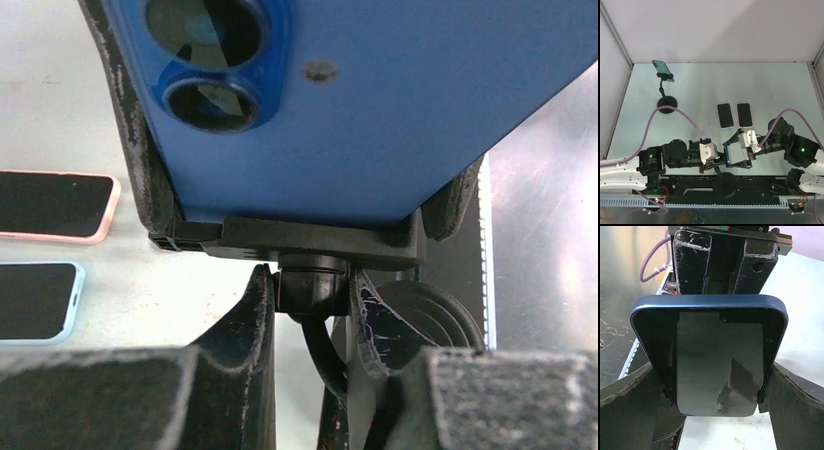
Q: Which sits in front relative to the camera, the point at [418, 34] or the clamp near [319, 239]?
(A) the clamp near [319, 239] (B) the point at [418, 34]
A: (B)
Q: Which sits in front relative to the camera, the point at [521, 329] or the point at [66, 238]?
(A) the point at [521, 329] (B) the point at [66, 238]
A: (A)
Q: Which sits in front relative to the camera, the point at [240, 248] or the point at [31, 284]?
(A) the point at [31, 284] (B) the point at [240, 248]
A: (B)
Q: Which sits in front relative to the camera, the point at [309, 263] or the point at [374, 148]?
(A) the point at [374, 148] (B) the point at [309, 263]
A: (A)
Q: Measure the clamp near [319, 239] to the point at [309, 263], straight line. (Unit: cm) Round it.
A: 1 cm
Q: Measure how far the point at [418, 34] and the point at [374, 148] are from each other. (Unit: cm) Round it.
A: 3 cm
